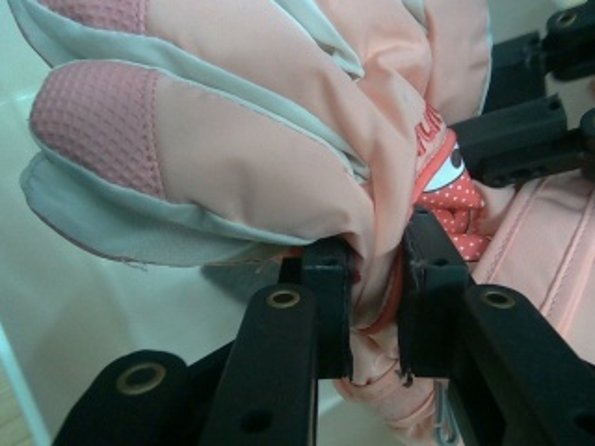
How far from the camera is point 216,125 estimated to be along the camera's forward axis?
0.235 ft

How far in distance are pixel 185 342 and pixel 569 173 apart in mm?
185

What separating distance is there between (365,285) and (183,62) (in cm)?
5.5

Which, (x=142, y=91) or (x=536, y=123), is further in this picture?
(x=536, y=123)

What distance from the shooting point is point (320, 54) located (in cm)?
7.6

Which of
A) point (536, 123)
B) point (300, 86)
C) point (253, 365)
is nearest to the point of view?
point (253, 365)

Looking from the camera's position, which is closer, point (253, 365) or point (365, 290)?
point (253, 365)

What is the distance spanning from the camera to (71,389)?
0.631 feet

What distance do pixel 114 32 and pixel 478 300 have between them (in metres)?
0.07

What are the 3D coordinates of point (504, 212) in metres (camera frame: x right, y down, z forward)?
(0.051, -0.002, 0.094)

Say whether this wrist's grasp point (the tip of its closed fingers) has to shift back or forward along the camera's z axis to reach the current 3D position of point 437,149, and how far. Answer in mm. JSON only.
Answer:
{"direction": "back", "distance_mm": 21}

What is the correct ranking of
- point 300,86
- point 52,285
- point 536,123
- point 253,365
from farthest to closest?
point 52,285 > point 536,123 > point 300,86 > point 253,365

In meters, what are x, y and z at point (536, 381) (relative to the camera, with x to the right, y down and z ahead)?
(0.029, 0.020, 0.047)

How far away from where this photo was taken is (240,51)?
0.07 meters

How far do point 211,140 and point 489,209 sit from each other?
2.63 inches

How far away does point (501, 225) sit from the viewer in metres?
0.09

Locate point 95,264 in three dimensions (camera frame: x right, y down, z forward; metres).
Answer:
(-0.102, 0.021, 0.214)

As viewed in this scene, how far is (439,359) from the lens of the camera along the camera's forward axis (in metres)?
0.08

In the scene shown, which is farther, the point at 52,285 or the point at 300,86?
the point at 52,285

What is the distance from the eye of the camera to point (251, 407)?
1.92 inches

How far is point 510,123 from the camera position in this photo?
3.92 inches

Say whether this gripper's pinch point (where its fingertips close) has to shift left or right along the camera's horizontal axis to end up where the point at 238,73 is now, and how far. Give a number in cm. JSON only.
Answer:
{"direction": "left", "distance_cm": 2.9}

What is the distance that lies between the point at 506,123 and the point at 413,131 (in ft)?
0.11

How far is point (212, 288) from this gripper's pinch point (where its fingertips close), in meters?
0.13

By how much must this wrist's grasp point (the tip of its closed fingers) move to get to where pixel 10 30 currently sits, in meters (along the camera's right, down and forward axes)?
(-0.164, -0.105, 0.104)

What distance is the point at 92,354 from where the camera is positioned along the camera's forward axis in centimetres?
20.0
